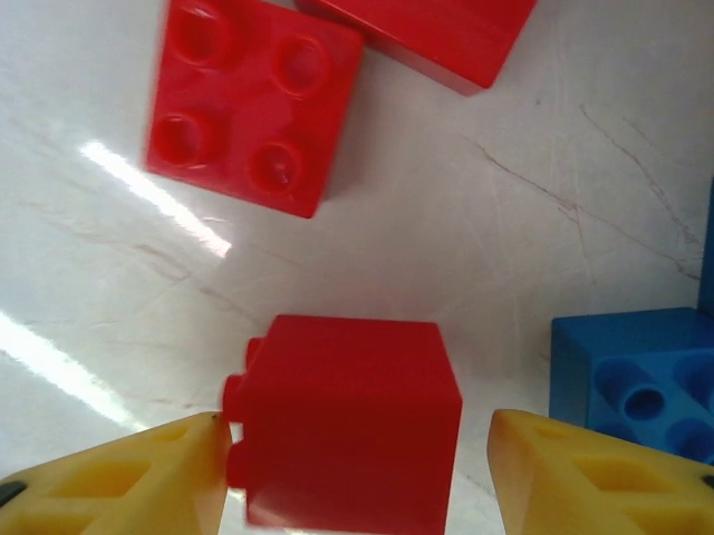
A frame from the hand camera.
**Suppose the studded blue brick at pixel [630, 373] leans over sideways onto the red lego at pixel [346, 406]. Which side of the studded blue brick at pixel [630, 373] should be propped, right or left, camera's view?**
Left.

**Would a hand coming straight in from the left edge of the frame pass the red lego at pixel [346, 406]'s horizontal position before reaching the studded blue brick at pixel [630, 373]'s?**
Yes.

